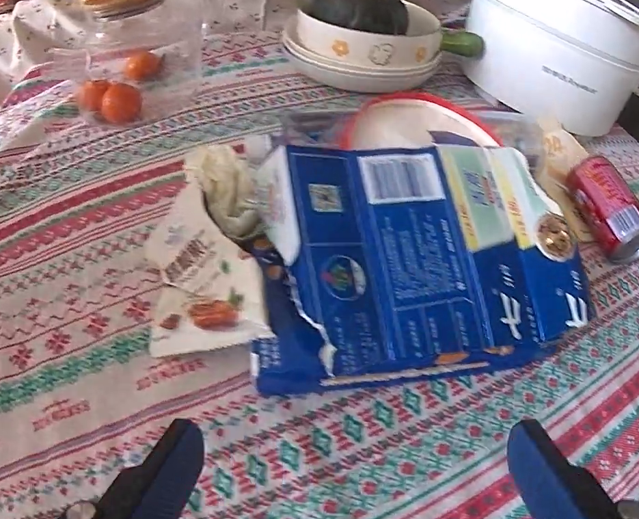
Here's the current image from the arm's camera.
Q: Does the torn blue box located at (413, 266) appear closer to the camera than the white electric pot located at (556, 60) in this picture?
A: yes
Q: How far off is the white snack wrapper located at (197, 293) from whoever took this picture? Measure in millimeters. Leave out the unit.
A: 227
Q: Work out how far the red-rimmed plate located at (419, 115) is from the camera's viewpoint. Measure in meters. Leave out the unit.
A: 0.268
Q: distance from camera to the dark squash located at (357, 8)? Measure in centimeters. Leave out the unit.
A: 34.1
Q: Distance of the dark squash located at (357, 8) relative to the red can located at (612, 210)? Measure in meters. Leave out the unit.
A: 0.282
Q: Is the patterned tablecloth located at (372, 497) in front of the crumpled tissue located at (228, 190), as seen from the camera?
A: yes
